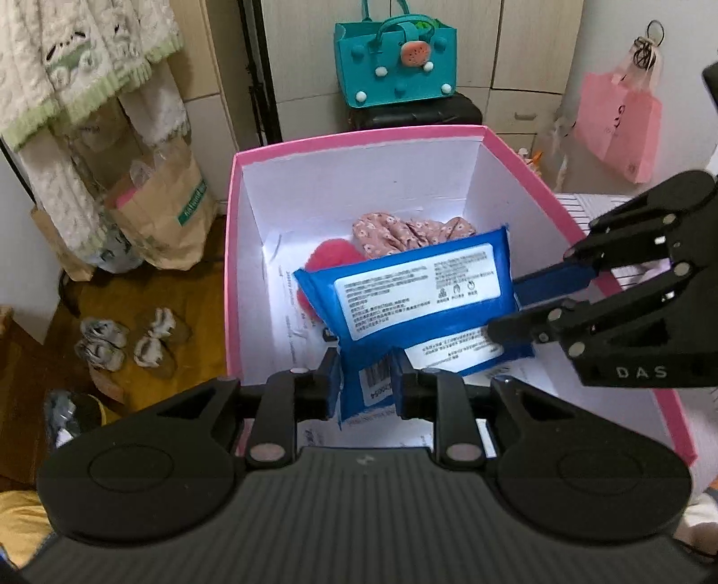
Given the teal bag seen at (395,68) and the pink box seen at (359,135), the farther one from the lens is the teal bag.
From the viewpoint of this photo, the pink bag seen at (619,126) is 0.693 meters away.
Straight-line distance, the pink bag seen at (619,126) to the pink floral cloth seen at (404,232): 0.930 meters.
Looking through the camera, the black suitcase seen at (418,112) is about 0.767 meters away.
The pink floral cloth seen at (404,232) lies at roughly 0.274 meters from the camera.
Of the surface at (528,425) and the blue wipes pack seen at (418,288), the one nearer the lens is the surface at (528,425).
